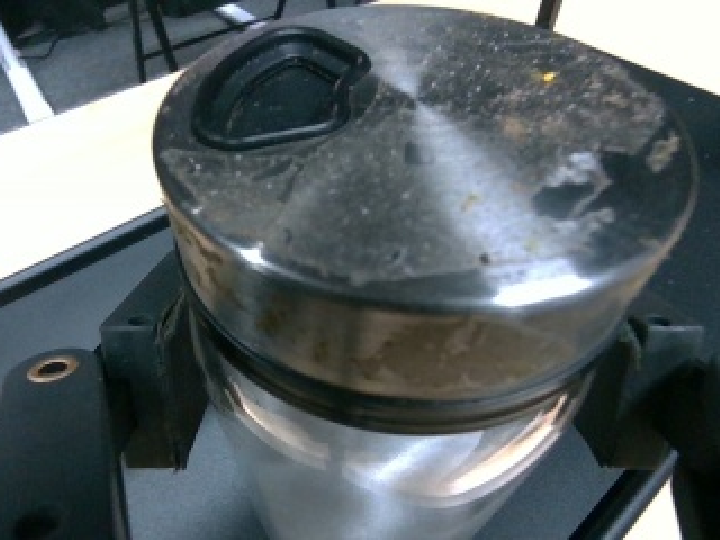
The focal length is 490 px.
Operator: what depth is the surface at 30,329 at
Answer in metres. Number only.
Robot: 0.192
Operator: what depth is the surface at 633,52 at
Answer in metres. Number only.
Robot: 0.336
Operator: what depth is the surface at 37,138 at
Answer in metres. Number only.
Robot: 0.273
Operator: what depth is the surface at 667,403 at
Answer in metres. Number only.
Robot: 0.080
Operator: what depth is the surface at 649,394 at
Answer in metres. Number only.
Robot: 0.079
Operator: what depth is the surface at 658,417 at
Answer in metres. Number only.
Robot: 0.080
